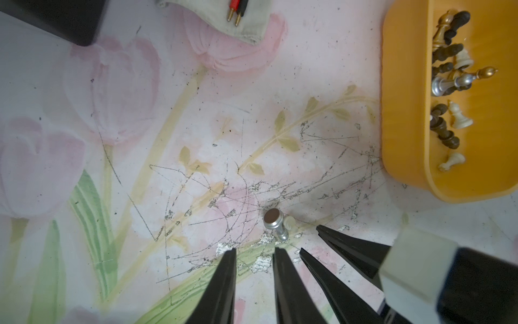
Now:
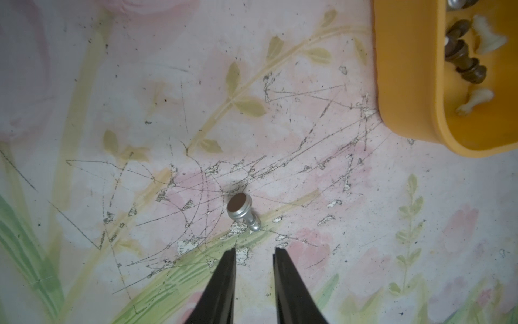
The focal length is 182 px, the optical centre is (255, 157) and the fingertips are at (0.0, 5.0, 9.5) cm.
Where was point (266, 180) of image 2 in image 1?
[293, 201]
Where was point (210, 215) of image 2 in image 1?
[247, 224]
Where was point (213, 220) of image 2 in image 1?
[248, 229]
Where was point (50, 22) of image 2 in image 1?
[165, 69]
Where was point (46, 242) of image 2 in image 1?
[116, 228]
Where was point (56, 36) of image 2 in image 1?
[166, 77]
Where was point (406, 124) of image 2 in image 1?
[401, 171]
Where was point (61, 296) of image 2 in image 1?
[115, 278]
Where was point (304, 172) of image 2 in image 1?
[323, 199]
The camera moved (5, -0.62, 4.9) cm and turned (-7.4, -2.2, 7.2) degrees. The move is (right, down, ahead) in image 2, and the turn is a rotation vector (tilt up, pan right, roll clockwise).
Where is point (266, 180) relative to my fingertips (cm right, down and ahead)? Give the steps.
Match in image 1: (293, 201)
Lens distortion: small
Without the rotation = (293, 201) rotated by (7.4, 2.2, -7.2) degrees = (303, 172)
Parallax in x = 303 - 266 = 37 px
Pixels from centre = 303 - 255 = 48 px
Depth = (focal length * move right - pixels from centre * move ahead) / parallax = (182 * 5 - 48 * 4.9) / 37 = (910 - 235.2) / 37 = 674.8 / 37 = 18.2 cm
Right of the camera: about 1.1 cm
Down from the camera: about 2.1 cm
Offset = (right, down, depth) - fingertips = (1.1, 2.1, 18.2) - (0.0, 5.0, 9.5) = (1.1, -2.9, 8.7) cm
Is that point where the fingertips would close? no
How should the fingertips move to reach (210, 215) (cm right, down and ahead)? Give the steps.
Match in image 1: (247, 224)
Lens distortion: small
Without the rotation = (247, 224) rotated by (7.4, 2.2, -7.2) degrees = (261, 198)
Parallax in x = 261 - 210 = 51 px
Pixels from centre = 261 - 255 = 6 px
Depth = (focal length * move right - pixels from centre * move ahead) / parallax = (182 * 5 - 6 * 4.9) / 51 = (910 - 29.4) / 51 = 880.6 / 51 = 17.3 cm
Right of the camera: about -4.3 cm
Down from the camera: about 5.1 cm
Offset = (right, down, depth) - fingertips = (-4.3, 5.1, 17.3) - (0.0, 5.0, 9.5) = (-4.3, 0.1, 7.8) cm
Is that point where the fingertips would close? no
